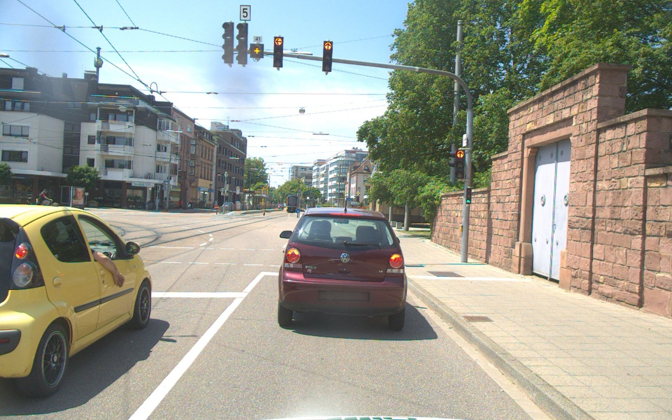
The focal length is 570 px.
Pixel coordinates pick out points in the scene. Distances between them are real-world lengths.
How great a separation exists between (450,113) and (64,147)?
58.8 m

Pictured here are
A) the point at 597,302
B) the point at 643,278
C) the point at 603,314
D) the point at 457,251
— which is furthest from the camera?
the point at 457,251

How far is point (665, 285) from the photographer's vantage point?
25.8ft

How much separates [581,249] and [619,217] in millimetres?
1320

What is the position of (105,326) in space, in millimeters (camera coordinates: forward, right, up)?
(5500, -2228, -1073)

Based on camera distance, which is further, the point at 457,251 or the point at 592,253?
the point at 457,251

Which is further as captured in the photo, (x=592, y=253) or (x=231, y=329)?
(x=592, y=253)

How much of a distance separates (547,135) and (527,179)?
142cm

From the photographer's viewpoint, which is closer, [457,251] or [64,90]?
[457,251]

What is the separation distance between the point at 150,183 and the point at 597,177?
68.7 m

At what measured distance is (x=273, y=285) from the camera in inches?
412

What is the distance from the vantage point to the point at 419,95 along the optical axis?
25.7 m

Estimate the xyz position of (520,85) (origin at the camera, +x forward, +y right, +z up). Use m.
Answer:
(26.64, 8.73, 5.61)

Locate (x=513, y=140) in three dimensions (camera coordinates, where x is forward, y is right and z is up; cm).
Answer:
(1430, 450, 168)

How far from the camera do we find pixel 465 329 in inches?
276

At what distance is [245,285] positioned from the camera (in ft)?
34.0

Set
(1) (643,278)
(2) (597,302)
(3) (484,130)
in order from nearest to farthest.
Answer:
(1) (643,278)
(2) (597,302)
(3) (484,130)

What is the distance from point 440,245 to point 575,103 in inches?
474

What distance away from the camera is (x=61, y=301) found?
4588 millimetres

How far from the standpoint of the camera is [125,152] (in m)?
70.1

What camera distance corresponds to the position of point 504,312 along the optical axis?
7.93 metres

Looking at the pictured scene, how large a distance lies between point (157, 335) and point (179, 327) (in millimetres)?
381

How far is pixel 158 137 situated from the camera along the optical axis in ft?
253
